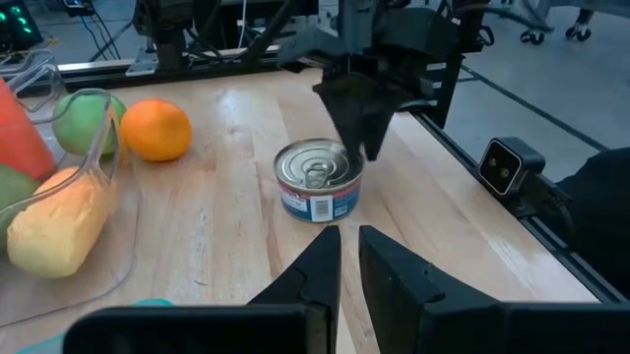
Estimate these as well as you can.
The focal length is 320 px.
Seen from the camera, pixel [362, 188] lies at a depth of 34.3 centimetres.
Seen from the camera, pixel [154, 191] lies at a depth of 34.5 centimetres.
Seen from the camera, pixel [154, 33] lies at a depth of 55.8 centimetres.
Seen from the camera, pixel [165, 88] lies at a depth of 57.2 centimetres.
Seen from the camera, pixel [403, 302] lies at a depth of 6.6 centimetres.
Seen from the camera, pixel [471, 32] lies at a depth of 67.7 centimetres.
